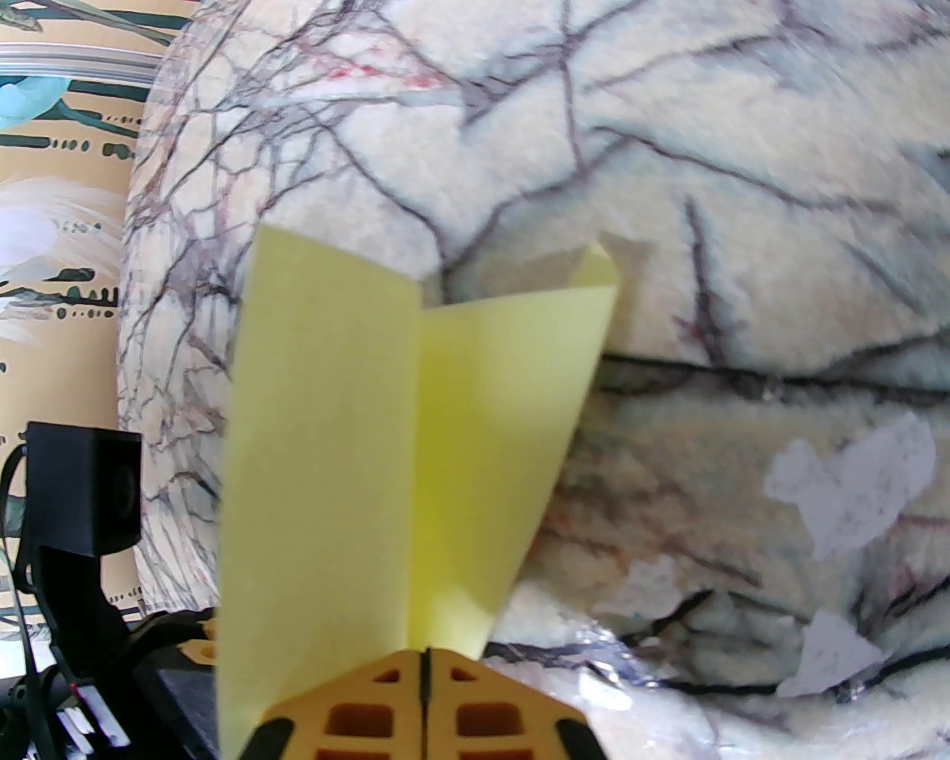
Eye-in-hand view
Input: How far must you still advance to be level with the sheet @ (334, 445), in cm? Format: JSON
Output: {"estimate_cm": 0.7}
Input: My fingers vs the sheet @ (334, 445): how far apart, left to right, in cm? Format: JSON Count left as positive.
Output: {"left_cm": 1.7}
